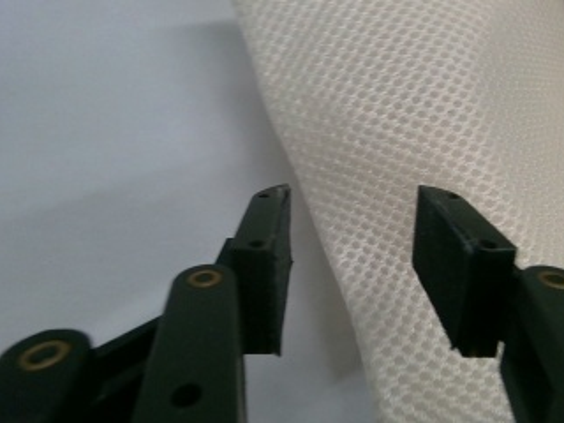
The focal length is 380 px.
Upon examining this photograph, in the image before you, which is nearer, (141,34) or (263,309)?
(263,309)

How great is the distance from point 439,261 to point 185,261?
0.091 metres

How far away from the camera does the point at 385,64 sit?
0.138m

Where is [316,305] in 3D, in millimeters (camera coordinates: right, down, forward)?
(14, 39, 157)

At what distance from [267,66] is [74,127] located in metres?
0.074

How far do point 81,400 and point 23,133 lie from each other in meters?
0.114

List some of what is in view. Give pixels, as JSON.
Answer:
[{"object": "mesh cloth", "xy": [487, 133]}]

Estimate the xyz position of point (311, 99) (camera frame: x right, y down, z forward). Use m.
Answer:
(0.011, -0.041, 0.141)

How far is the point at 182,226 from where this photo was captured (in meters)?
0.146

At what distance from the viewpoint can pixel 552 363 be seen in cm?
5.4

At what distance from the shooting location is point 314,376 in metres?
0.146

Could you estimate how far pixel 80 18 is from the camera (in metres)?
0.160

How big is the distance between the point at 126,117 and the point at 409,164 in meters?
0.108

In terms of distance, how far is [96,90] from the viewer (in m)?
0.152

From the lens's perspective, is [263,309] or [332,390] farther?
[332,390]

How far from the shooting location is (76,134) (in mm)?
143

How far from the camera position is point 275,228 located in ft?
0.278

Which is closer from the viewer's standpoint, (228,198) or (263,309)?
(263,309)
